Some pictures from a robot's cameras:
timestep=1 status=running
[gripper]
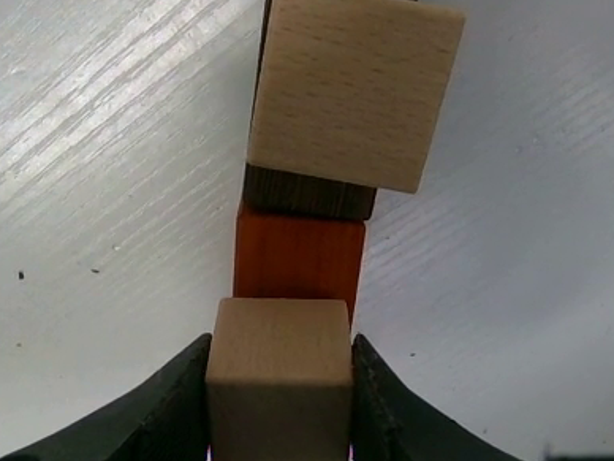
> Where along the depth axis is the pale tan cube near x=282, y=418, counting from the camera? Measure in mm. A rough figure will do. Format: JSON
{"result_mm": 125}
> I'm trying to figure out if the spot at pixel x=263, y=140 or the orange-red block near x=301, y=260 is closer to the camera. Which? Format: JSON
{"result": "spot at pixel x=263, y=140"}
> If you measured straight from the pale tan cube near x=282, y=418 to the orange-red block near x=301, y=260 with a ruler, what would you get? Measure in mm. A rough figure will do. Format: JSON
{"result_mm": 38}
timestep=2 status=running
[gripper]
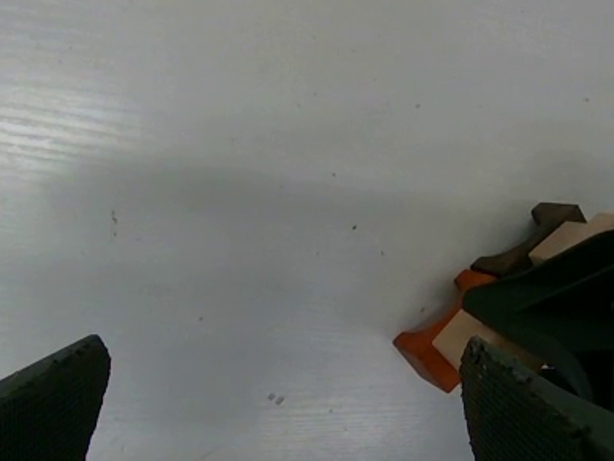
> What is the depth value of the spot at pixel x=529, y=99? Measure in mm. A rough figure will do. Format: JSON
{"result_mm": 352}
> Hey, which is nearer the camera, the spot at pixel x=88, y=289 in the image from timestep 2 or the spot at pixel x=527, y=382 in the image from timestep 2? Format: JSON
{"result": "spot at pixel x=527, y=382 in the image from timestep 2"}
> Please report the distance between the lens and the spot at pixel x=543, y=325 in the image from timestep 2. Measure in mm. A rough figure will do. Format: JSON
{"result_mm": 247}
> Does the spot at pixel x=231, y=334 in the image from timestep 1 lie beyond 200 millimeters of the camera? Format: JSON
{"result": false}
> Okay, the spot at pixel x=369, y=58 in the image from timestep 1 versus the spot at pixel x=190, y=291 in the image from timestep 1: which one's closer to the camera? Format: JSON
{"result": "spot at pixel x=369, y=58 in the image from timestep 1"}
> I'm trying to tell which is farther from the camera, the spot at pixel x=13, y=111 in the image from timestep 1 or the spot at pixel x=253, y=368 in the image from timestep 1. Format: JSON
{"result": "spot at pixel x=13, y=111 in the image from timestep 1"}
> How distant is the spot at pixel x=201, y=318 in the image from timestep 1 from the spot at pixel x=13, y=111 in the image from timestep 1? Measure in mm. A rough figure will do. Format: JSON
{"result_mm": 75}
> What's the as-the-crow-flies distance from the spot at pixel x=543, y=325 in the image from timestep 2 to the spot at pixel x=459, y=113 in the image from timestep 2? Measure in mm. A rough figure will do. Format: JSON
{"result_mm": 136}
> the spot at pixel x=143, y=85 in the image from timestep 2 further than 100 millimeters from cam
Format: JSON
{"result": true}
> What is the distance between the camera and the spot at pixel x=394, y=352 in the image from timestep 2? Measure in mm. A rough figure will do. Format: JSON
{"result_mm": 337}
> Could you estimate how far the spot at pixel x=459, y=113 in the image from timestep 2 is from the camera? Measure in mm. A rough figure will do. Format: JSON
{"result_mm": 337}
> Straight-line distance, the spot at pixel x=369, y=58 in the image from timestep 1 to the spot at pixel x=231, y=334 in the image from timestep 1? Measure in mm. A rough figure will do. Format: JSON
{"result_mm": 66}
